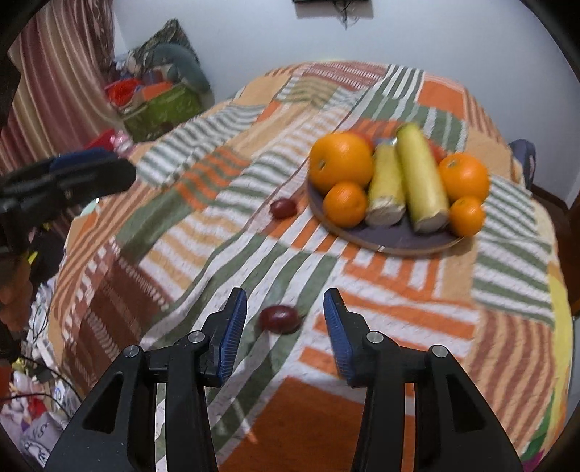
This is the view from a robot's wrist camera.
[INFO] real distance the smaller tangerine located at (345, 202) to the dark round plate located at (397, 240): 5 centimetres.
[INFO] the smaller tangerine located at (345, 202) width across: 4 centimetres.
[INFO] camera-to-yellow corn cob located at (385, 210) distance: 18 centimetres.
